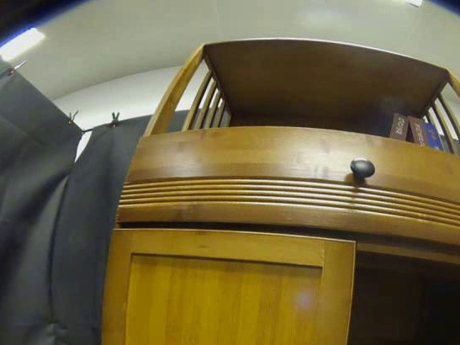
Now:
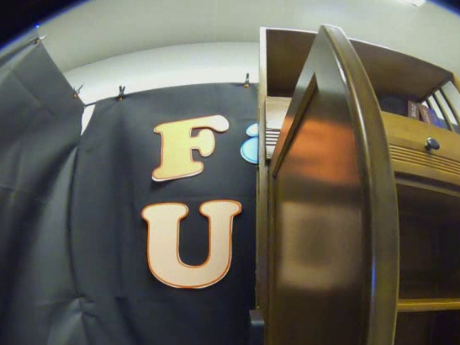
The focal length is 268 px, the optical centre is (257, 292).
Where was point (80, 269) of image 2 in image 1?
[58, 296]
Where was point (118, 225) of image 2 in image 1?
[97, 258]
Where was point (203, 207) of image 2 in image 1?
hidden
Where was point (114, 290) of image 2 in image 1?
[86, 320]
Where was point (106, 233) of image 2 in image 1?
[83, 264]
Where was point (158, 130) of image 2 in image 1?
hidden
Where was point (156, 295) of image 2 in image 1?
hidden
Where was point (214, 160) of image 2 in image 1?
hidden
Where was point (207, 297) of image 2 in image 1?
hidden
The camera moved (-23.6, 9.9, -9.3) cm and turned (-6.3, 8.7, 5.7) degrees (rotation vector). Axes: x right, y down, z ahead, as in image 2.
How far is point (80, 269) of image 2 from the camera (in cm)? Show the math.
Match in image 1: (58, 296)
Lens distortion: too large to triangulate
Depth ≈ 75.5 cm
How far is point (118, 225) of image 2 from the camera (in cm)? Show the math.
Match in image 1: (97, 258)
Lens distortion: too large to triangulate
Depth ≈ 78.4 cm
